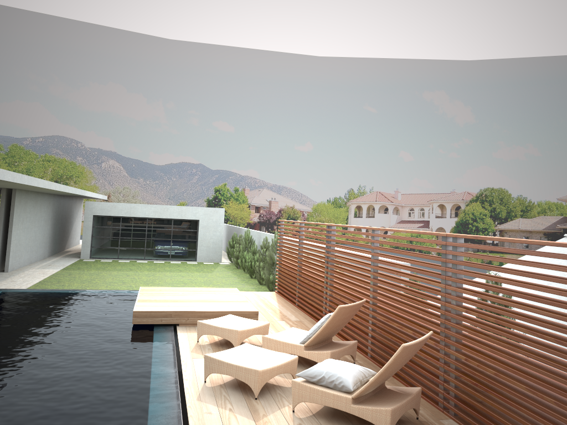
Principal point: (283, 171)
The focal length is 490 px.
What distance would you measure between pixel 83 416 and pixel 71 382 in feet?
3.15

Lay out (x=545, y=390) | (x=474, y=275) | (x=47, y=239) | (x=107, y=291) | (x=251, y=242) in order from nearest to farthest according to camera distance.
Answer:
1. (x=545, y=390)
2. (x=474, y=275)
3. (x=107, y=291)
4. (x=251, y=242)
5. (x=47, y=239)

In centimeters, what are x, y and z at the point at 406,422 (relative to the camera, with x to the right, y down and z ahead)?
(113, 231, 449)

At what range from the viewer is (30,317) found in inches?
312

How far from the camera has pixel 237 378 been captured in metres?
5.02

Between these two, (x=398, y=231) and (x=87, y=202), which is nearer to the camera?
(x=398, y=231)

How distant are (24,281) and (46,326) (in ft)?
30.6

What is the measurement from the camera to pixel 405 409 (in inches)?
169

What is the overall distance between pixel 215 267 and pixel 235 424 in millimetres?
18643

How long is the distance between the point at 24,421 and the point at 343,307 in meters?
3.35

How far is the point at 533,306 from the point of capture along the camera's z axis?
3.80m

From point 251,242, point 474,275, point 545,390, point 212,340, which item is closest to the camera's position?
point 545,390

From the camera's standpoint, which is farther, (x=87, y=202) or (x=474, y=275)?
(x=87, y=202)

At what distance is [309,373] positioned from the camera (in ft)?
15.1

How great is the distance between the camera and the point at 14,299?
9.43 meters

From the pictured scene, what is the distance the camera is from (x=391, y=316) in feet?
19.5

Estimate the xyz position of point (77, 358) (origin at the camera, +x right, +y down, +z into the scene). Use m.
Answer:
(-2.49, 2.27, 5.92)

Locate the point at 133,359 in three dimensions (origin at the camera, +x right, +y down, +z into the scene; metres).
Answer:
(-1.84, 2.31, 6.00)

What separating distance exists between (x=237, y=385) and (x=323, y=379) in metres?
1.19

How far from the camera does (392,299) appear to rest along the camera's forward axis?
6.02 m

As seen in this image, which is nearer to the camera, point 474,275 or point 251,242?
point 474,275

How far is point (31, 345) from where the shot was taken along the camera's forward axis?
6.37m

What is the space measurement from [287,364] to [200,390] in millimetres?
935
